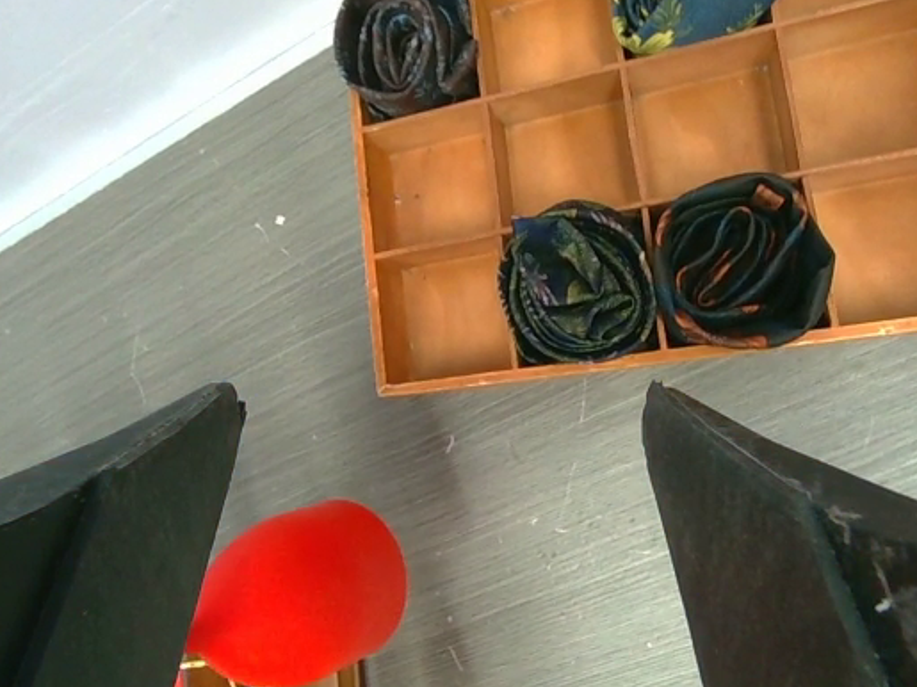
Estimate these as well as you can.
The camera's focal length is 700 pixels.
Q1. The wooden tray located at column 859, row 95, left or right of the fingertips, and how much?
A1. 0.237 m right, more or less.

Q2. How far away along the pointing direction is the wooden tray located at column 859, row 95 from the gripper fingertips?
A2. Estimated 0.269 m.

